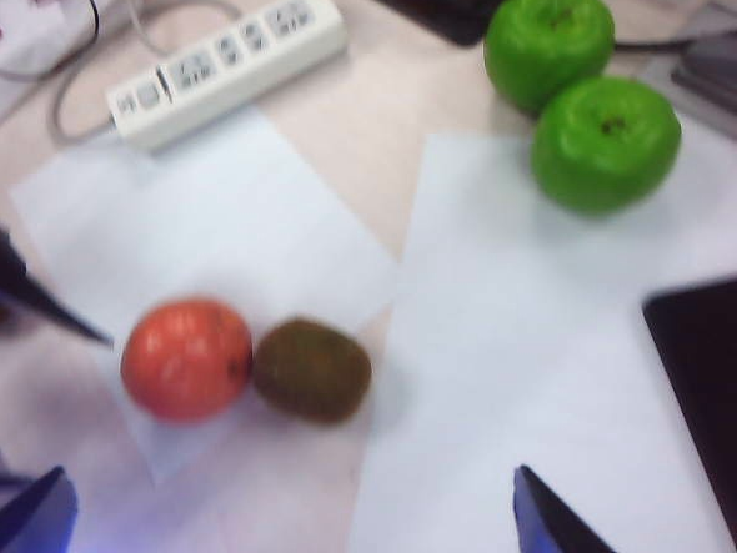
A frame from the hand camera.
[request] Give the horizontal offset in the image from the fingertips to the white power strip at (226, 65). (in millimeters) Positive means left.
[reply] 91
[request] How much farther forward along the gripper's pointing direction is the white power strip at (226, 65) than the fingertips? (in millimeters)
[reply] 391
